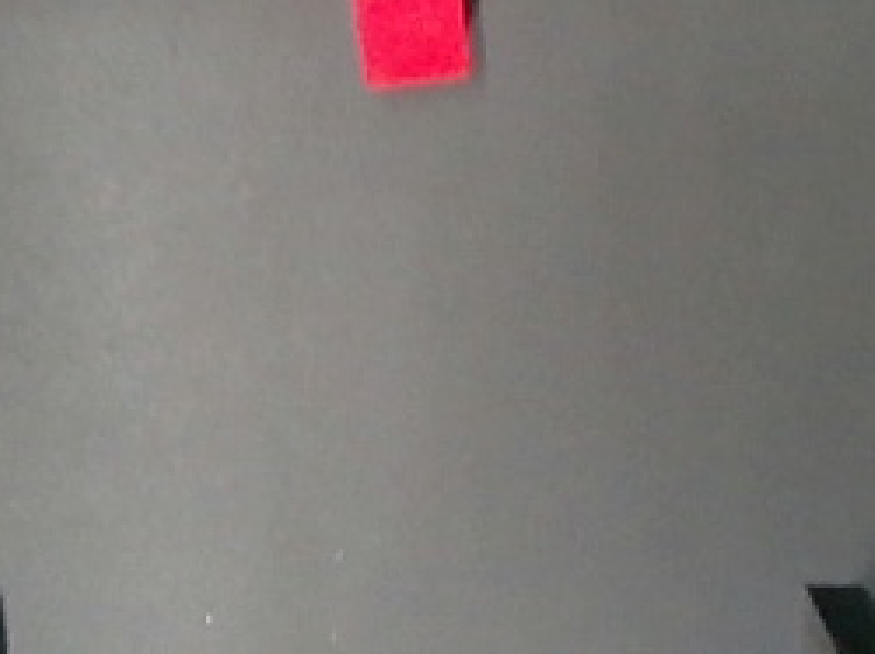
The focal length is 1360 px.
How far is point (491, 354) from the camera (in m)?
0.540
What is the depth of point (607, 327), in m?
0.539
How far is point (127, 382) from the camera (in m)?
0.531
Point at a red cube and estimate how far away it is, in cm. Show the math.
Pixel: (414, 43)
Endpoints: (359, 25), (467, 14)
Span in pixels = √((467 − 359)² + (25 − 14)²) = 109 px
Actual span ≈ 3.6 cm
Distance from the camera = focal length × actual span ÷ span in pixels = 1360 × 3.6 ÷ 109 = 44.9 cm
